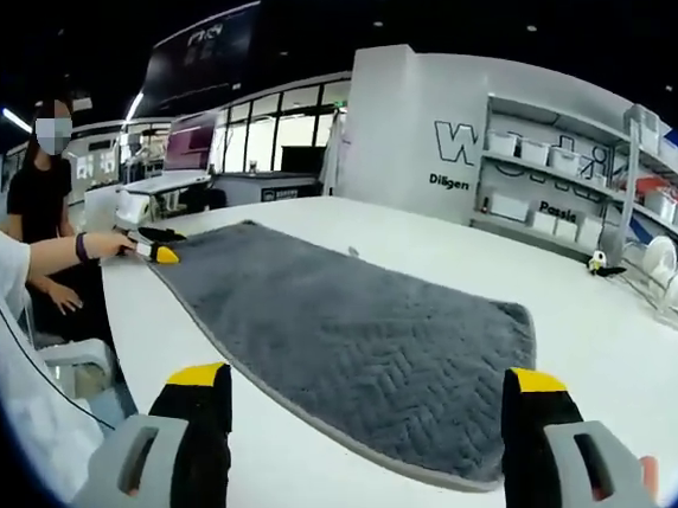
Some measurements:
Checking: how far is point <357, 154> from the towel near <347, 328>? 2.88 metres
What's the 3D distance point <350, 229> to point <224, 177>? 2.51 metres
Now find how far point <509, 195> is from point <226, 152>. 5.85 metres
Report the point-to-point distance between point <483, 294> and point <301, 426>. 0.39 metres
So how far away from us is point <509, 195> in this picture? 2.14 metres
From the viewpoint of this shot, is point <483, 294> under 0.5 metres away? Yes
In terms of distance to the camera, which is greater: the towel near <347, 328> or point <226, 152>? Point <226, 152>
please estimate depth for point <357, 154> 2.85 metres
